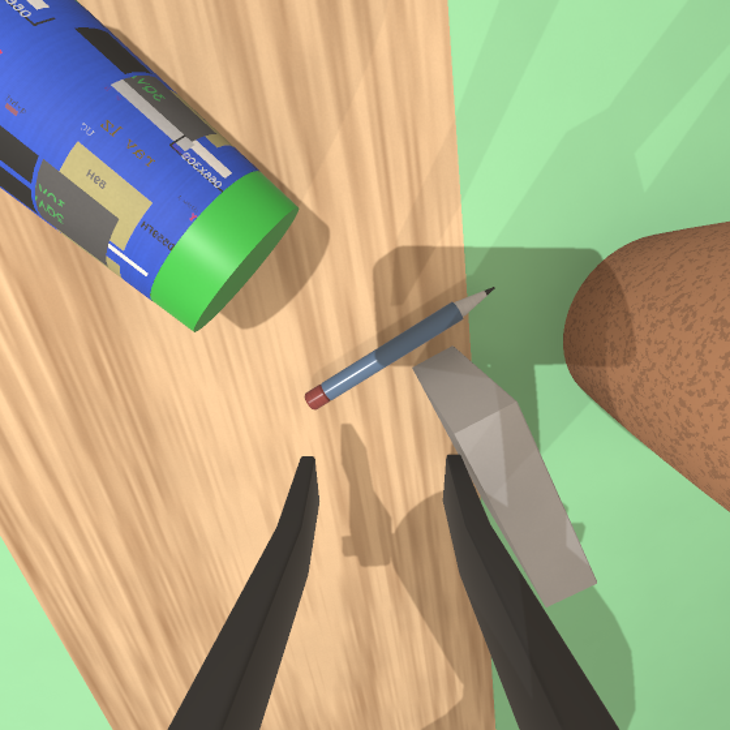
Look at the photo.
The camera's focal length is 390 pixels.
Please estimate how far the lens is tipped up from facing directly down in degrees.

~19 deg

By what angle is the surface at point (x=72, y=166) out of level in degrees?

~6 deg

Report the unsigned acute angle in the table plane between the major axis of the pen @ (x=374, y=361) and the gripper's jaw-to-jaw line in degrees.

~30 deg

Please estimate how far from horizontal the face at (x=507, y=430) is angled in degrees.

~0 deg

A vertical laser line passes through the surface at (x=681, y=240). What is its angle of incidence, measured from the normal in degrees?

~83 deg

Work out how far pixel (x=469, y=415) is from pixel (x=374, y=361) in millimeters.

~54 mm

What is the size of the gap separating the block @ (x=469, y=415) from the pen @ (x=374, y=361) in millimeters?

~9 mm

